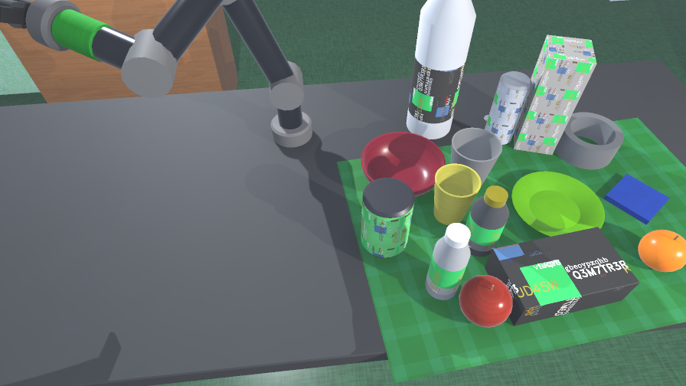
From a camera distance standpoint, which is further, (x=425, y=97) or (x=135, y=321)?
(x=425, y=97)

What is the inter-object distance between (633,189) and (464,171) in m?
0.312

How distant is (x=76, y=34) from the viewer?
552 millimetres

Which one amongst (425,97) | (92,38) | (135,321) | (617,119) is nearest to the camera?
(92,38)

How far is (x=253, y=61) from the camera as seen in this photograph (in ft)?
8.311

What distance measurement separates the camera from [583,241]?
2.090ft

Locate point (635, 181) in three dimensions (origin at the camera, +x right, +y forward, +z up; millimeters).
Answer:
(509, 770, 21)

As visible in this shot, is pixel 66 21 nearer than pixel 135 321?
Yes

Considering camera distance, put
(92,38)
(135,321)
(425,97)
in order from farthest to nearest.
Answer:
(425,97) → (135,321) → (92,38)

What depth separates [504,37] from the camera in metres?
2.670

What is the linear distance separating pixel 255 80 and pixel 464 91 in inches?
66.43

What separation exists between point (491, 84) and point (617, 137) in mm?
282

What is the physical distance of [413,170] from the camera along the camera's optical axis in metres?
0.799

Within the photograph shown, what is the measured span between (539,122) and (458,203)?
24.8 centimetres

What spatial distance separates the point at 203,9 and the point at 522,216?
565mm

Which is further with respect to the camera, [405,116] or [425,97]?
[405,116]

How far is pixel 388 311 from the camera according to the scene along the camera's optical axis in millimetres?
628

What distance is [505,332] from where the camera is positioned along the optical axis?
0.607 meters

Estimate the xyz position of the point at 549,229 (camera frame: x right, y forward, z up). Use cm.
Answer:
(32.8, 70.4, -5.8)

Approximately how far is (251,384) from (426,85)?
3.554 ft

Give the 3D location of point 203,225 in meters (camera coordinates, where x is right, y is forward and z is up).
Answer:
(-0.230, 0.730, -0.054)

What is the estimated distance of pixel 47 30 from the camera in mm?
558

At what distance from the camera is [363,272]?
2.197ft
